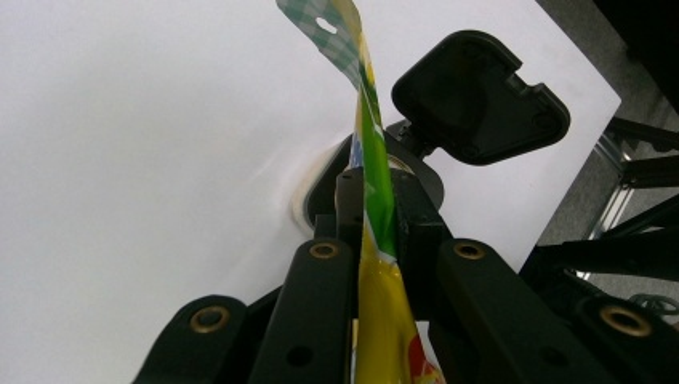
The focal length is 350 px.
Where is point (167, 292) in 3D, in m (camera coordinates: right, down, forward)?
(-0.123, 0.072, 0.248)

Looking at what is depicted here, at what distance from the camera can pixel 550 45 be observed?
354 mm

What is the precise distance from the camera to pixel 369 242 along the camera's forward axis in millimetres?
85

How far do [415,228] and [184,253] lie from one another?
216 mm

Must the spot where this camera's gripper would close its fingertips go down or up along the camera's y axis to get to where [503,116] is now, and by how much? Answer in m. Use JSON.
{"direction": "up", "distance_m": 0.039}

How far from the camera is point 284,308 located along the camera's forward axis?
0.060 meters

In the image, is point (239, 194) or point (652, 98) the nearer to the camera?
point (239, 194)

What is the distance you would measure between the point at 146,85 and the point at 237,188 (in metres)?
0.097

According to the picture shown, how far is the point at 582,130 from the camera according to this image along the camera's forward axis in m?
0.363

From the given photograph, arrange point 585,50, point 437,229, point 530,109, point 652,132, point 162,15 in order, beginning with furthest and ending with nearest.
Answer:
point 585,50, point 652,132, point 162,15, point 530,109, point 437,229

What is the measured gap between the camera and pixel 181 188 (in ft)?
0.832

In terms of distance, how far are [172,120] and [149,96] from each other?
2.3 cm

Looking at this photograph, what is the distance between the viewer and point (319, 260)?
0.074 meters

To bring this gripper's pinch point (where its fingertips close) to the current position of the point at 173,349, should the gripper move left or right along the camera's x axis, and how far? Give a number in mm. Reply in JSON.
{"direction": "left", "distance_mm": 36}

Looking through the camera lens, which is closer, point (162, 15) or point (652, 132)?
point (162, 15)

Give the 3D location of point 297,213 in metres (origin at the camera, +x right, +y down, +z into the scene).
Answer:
(-0.034, 0.017, 0.277)

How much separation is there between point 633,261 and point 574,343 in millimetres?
533

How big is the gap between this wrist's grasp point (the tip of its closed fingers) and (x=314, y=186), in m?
0.095

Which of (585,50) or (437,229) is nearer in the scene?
(437,229)

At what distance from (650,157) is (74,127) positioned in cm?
174.2

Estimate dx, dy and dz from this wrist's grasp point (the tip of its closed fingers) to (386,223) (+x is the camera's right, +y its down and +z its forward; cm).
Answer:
(0.2, 0.6, -2.4)

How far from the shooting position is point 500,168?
333mm

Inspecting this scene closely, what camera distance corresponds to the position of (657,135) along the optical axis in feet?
3.707

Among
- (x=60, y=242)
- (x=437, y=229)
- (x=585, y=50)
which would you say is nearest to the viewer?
(x=437, y=229)

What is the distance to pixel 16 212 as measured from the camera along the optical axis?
0.735ft

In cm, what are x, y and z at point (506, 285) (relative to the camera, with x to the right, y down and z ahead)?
(3.1, 1.7, 6.5)

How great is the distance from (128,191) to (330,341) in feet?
0.792
